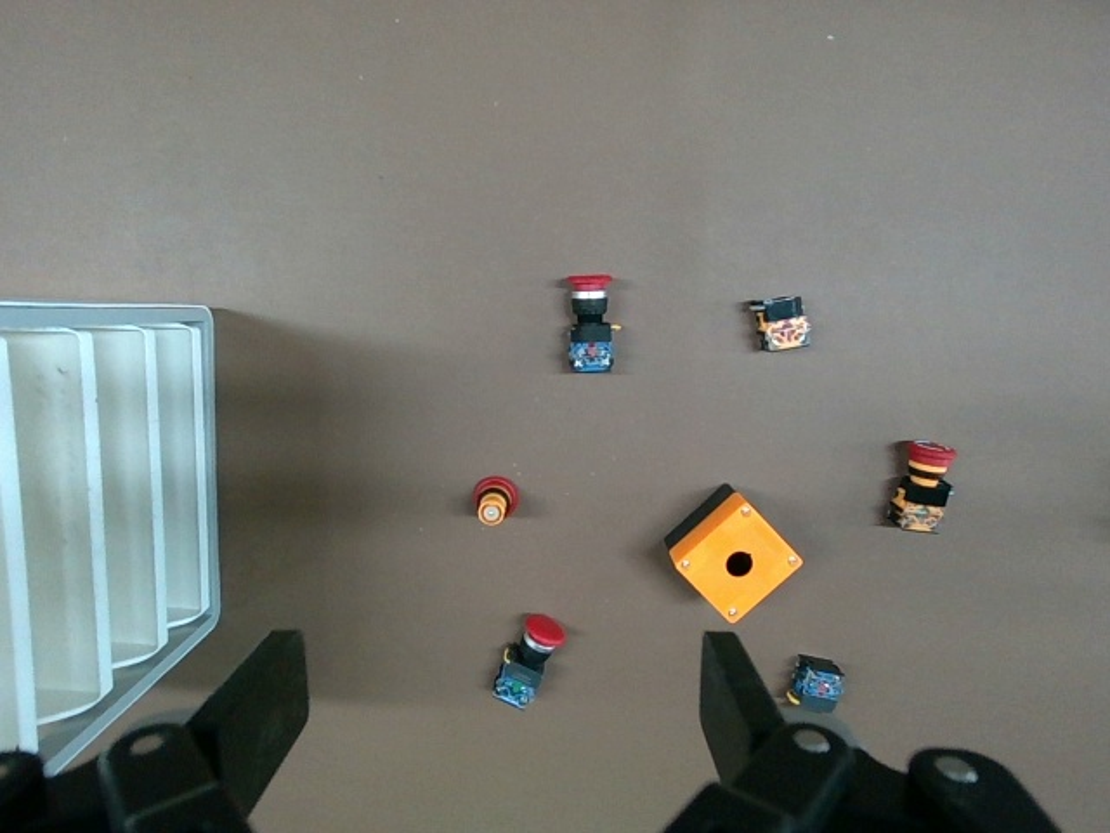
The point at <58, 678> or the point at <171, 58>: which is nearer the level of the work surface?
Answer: The point at <171, 58>.
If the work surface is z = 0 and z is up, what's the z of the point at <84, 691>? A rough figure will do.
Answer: Around 16 centimetres.
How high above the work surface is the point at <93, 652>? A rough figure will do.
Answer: Around 15 centimetres.
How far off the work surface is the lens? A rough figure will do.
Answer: Around 57 centimetres.
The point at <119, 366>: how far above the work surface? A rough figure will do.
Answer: Around 11 centimetres.
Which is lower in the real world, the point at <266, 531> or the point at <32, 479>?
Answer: The point at <266, 531>.
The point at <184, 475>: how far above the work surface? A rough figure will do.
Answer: Around 4 centimetres.
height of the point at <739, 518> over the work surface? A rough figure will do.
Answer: Around 6 centimetres.
